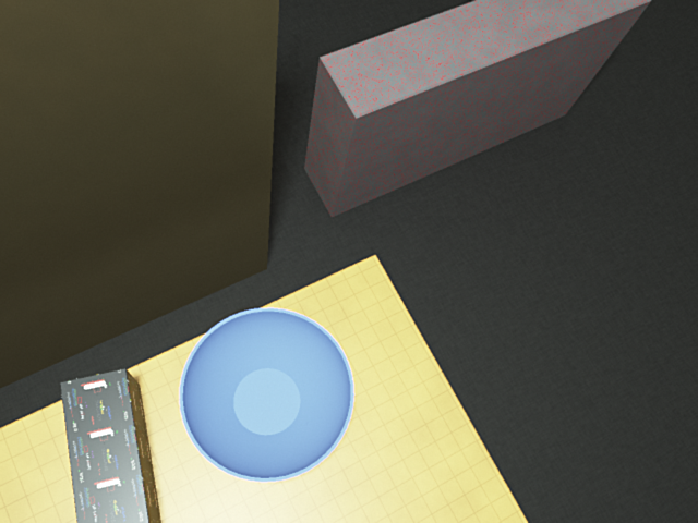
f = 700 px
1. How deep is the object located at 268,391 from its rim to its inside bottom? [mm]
67
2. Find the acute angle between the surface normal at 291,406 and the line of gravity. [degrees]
0
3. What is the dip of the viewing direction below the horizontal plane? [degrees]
68
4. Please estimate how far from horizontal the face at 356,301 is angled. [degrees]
0
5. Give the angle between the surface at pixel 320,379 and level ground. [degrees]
45
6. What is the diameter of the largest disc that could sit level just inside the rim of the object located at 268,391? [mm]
184
